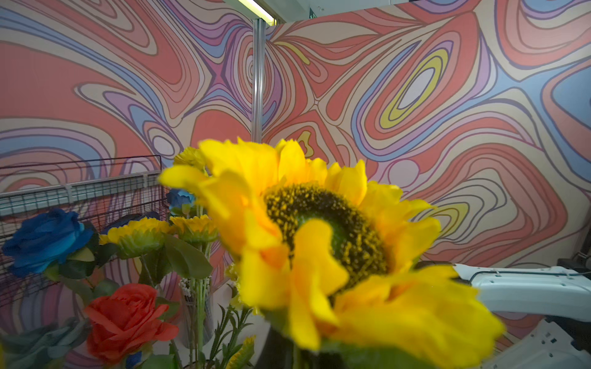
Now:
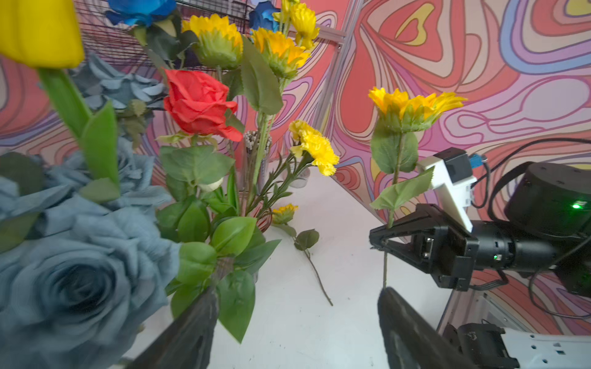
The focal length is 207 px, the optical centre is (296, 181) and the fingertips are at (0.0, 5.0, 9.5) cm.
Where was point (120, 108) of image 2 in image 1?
out of view
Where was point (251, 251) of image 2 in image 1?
out of view
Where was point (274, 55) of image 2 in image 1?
[195, 233]
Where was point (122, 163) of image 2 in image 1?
out of view
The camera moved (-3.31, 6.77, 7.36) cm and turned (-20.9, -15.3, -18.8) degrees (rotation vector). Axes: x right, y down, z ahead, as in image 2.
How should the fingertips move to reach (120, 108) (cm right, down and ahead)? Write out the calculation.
Match in image 1: out of view, so can't triangulate
Estimated depth ≈ 18.7 cm
Right of the camera ≈ -16.0 cm
Down from the camera ≈ -6.2 cm
From the fingertips = (right, down, depth) - fingertips = (-16.0, -6.2, 18.7) - (0.0, 5.0, 9.5) = (-16.0, -11.2, 9.2) cm
Between the fingers? no
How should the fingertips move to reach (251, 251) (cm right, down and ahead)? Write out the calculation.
Match in image 1: out of view, so can't triangulate
Estimated depth ≈ 21.7 cm
Right of the camera ≈ -4.8 cm
Down from the camera ≈ 6.9 cm
From the fingertips = (right, down, depth) - fingertips = (-4.8, 6.9, 21.7) - (0.0, 5.0, 9.5) = (-4.8, 1.9, 12.2) cm
Between the fingers? no
